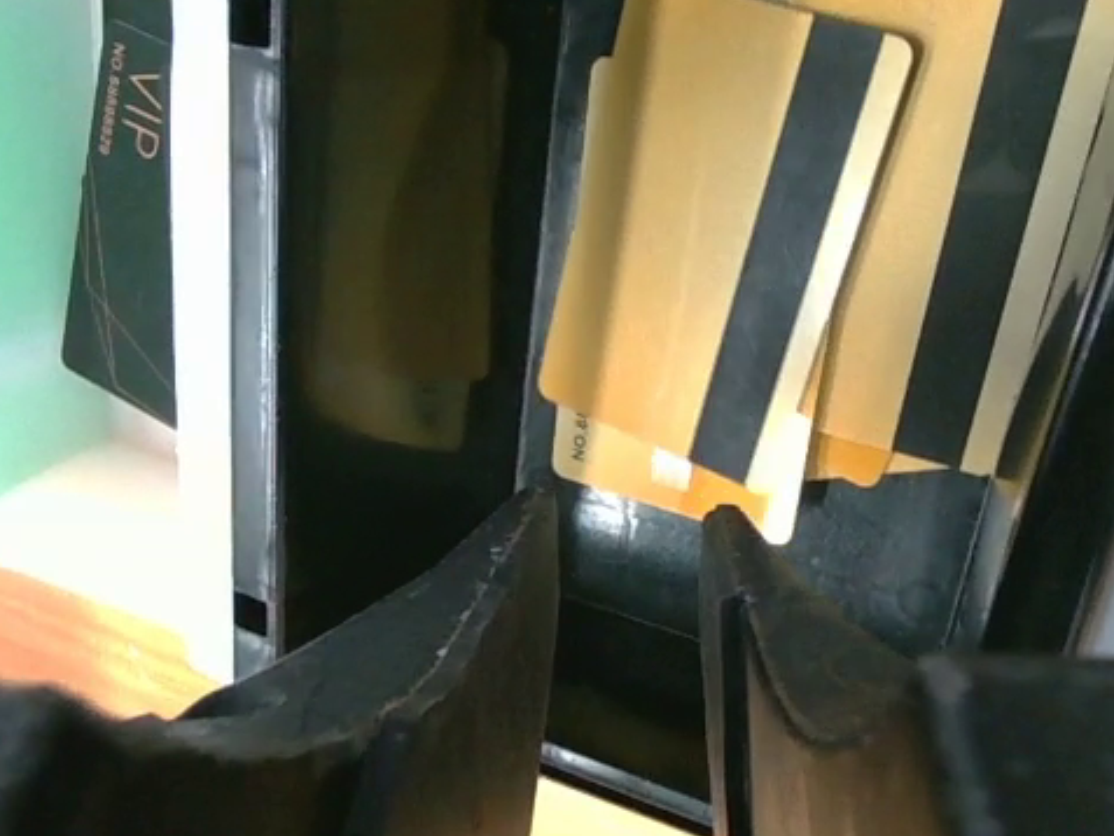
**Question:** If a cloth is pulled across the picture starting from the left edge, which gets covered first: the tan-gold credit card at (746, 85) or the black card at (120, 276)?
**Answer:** The black card

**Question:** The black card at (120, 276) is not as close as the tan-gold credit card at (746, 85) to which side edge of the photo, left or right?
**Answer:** Right

